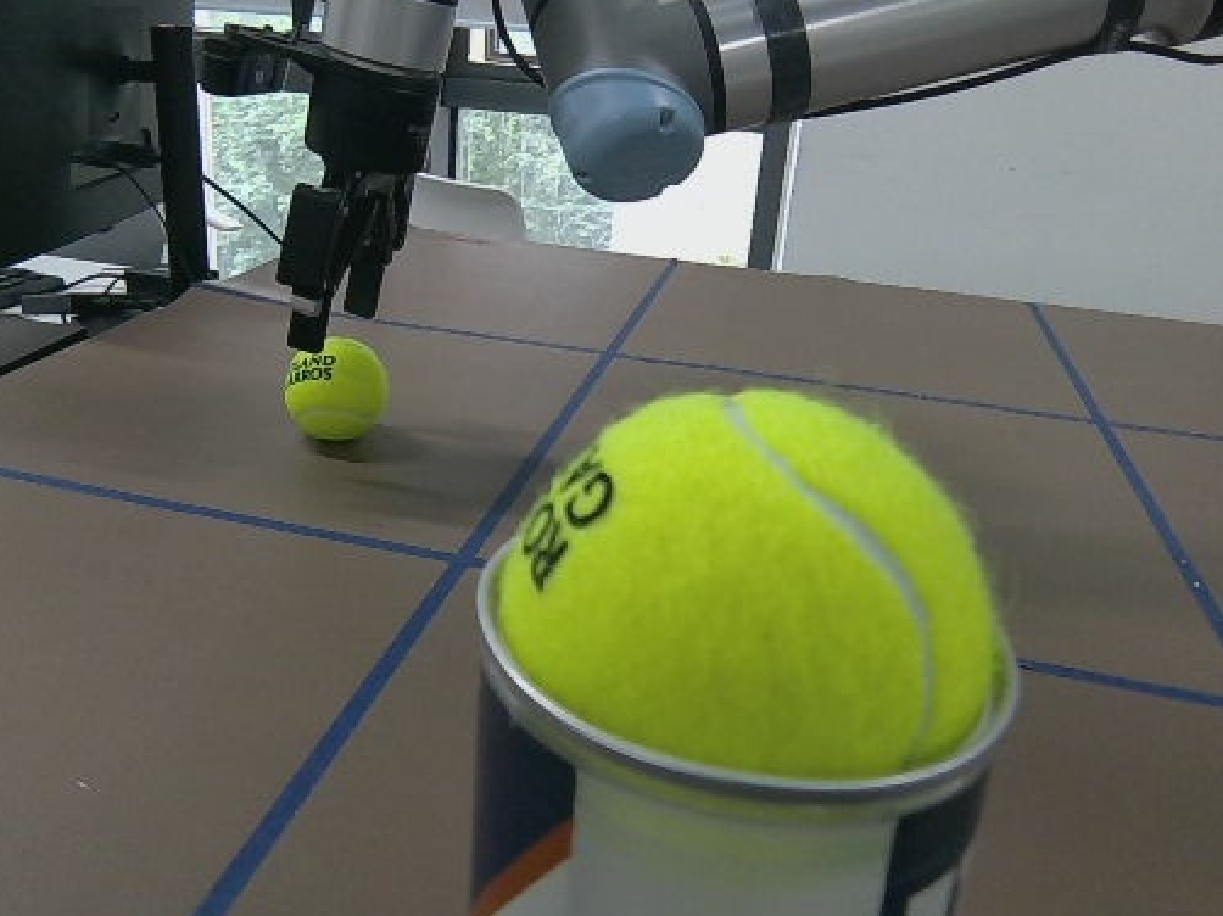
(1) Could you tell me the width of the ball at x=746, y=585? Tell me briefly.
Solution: I'd say 2.6 inches.
